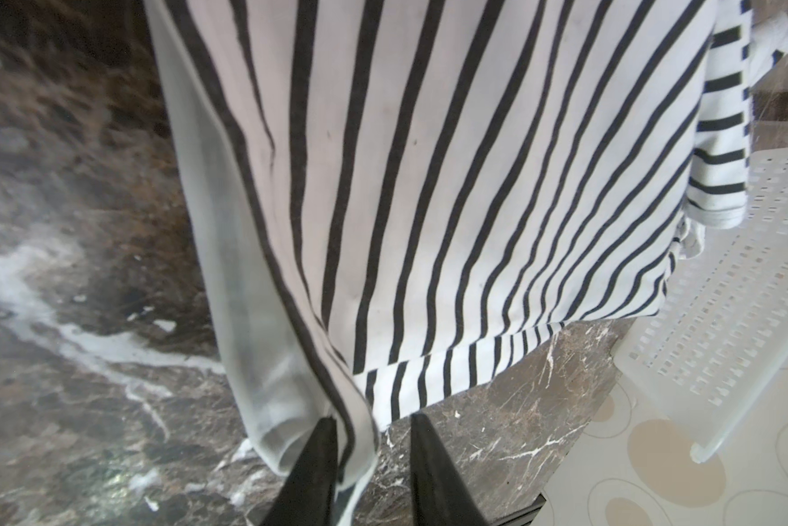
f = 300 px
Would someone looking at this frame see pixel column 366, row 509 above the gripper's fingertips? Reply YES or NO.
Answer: NO
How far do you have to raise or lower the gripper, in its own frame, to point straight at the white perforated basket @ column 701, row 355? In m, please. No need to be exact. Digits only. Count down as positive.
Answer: +0.13
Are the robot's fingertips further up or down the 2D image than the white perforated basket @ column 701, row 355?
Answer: down
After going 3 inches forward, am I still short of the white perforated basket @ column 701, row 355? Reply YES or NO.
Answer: YES
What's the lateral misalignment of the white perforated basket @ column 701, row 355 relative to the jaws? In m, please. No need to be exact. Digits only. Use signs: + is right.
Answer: +0.33
